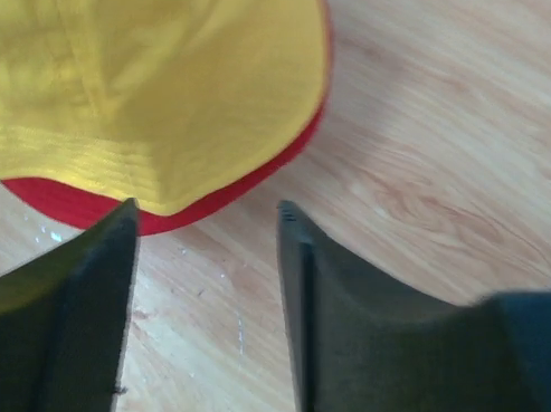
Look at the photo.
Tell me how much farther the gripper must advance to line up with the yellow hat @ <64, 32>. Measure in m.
approx. 0.015 m

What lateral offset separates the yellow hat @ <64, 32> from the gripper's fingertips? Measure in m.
left 0.034 m

